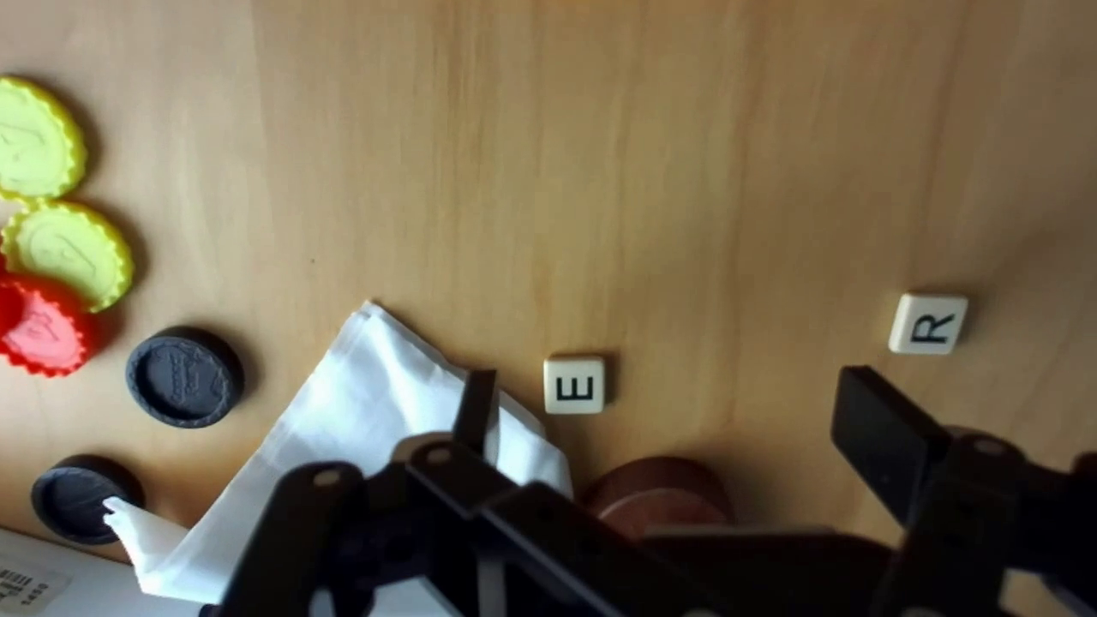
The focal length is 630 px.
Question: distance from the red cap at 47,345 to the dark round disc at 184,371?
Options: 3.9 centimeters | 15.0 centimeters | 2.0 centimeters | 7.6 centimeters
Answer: 3.9 centimeters

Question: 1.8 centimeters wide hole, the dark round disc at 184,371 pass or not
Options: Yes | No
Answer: No

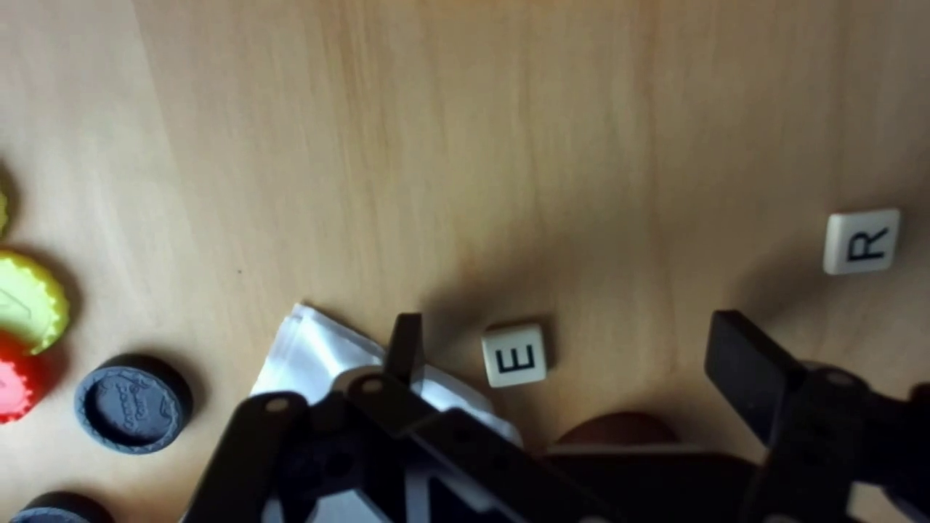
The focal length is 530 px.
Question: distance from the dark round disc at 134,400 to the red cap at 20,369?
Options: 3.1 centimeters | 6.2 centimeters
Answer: 3.1 centimeters

